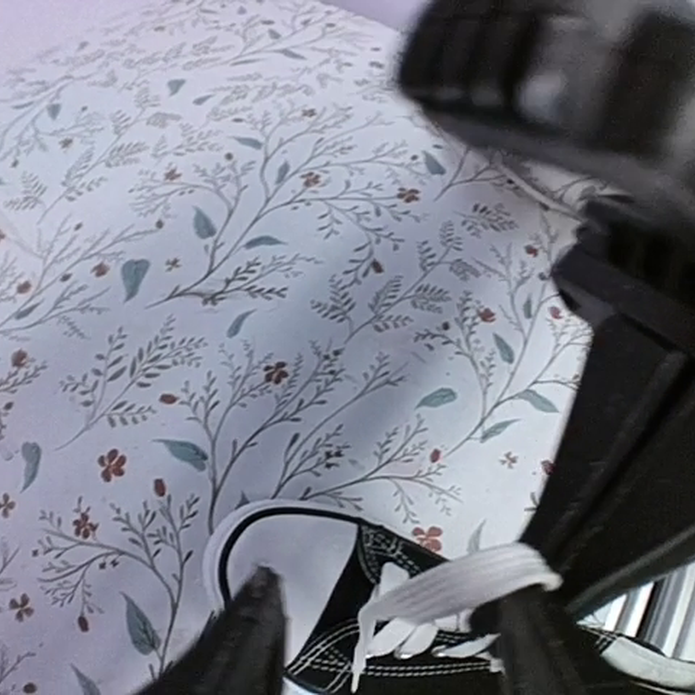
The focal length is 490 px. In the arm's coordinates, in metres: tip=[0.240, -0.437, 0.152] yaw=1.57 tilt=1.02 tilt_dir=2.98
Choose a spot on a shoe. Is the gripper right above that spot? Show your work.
Shoe: pixel (343, 565)
Going straight down, the gripper lands at: (330, 601)
Offset right in the image ≈ 0.005 m
Offset up in the image ≈ 0.015 m
Image right, in the arm's axes = (cos(yaw), sin(yaw)) = (cos(1.57), sin(1.57)) = (0.001, 1.000)
Image up, in the arm's axes = (-sin(yaw), cos(yaw)) = (-1.000, 0.001)
Move = offset right × image right + offset up × image up = 0.005 × (0.001, 1.000) + 0.015 × (-1.000, 0.001) = (-0.015, 0.005) m
Target = tip + move = (0.240, -0.437) + (-0.015, 0.005) = (0.225, -0.432) m
Length of the move = √((-0.015)² + 0.005²) = 0.016 m
Lined up (within 0.02 m)? 0.016 < 0.02, so yes
